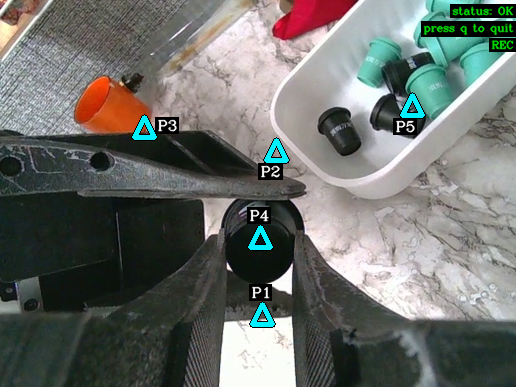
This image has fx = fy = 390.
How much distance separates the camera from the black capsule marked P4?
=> 0.139 m
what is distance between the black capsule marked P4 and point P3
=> 0.540 m
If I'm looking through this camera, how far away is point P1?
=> 0.157 m
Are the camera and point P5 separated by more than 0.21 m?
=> yep
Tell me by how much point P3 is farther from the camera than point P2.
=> 0.180 m
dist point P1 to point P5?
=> 0.290 m
